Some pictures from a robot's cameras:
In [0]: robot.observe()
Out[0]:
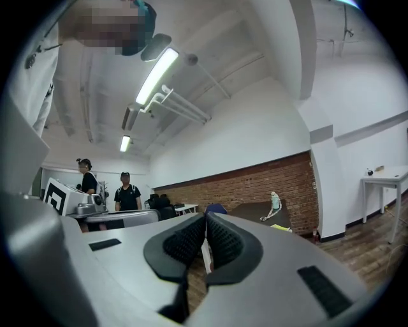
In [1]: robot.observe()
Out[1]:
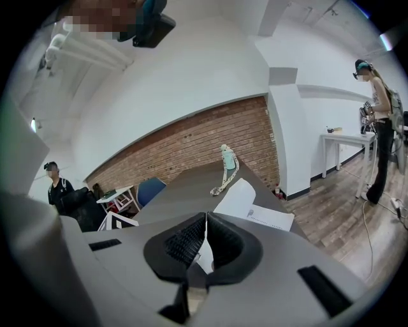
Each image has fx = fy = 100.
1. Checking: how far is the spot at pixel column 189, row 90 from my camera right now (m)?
Estimated at 1.03 meters.
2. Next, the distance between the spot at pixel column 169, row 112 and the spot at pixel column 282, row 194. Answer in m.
Approximately 2.03 meters.
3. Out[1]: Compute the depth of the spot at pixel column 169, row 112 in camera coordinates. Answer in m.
Approximately 1.13 meters.
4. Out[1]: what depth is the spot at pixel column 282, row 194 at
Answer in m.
Roughly 1.23 meters from the viewpoint.
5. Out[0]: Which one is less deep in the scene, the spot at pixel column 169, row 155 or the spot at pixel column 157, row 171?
Looks like the spot at pixel column 169, row 155.
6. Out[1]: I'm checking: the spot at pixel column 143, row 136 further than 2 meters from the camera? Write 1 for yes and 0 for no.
0
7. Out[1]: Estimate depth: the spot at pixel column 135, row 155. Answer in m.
1.52 meters, roughly.
